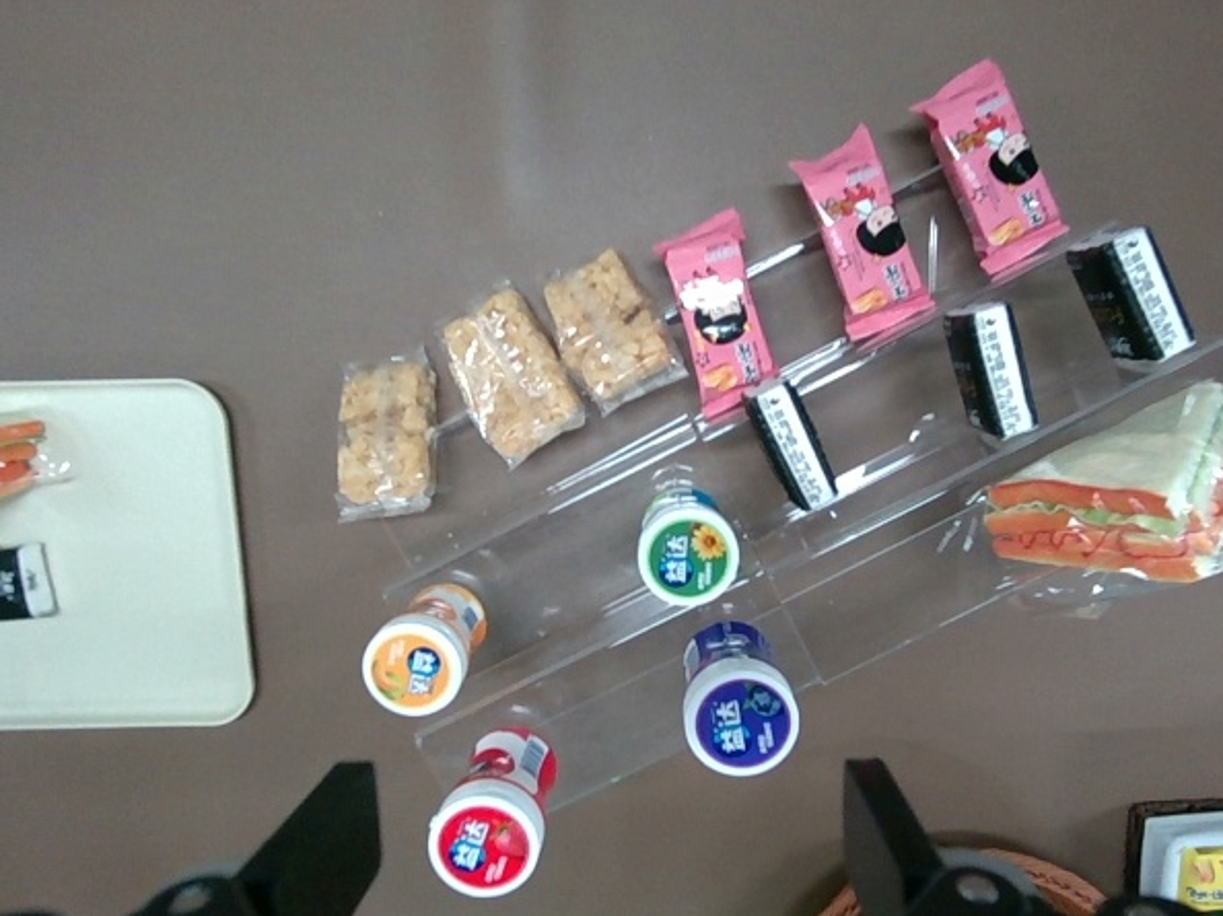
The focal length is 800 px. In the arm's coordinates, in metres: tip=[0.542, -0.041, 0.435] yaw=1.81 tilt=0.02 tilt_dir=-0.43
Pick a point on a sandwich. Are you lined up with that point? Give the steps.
Sandwich: at (1145, 499)
Where the gripper would land: (659, 518)
Offset right in the picture ≈ 0.219 m
Offset up in the picture ≈ 0.019 m
Picture right, in the arm's axes = (cos(yaw), sin(yaw)) = (cos(1.81), sin(1.81)) = (-0.237, 0.972)
Picture up, in the arm's axes = (-sin(yaw), cos(yaw)) = (-0.972, -0.237)
Move = offset right * picture right + offset up * picture up = 0.219 * (-0.237, 0.972) + 0.019 * (-0.972, -0.237) = (-0.070, 0.208) m
Goal = tip + move = (0.542, -0.041) + (-0.070, 0.208) = (0.472, 0.167) m
Distance to move = sqrt((-0.070)^2 + 0.208^2) = 0.219 m
Lined up (within 0.02 m)? 0.219 >= 0.02, so no
